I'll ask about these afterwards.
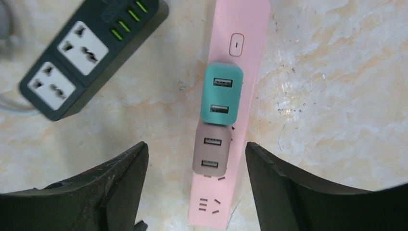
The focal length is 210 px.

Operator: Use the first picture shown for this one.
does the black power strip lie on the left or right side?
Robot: left
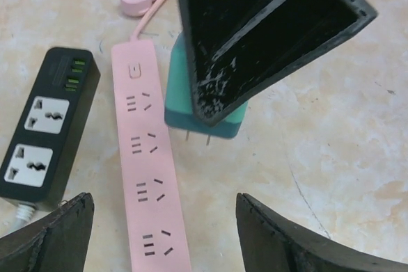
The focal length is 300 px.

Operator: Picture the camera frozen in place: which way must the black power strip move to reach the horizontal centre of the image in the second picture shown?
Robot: right
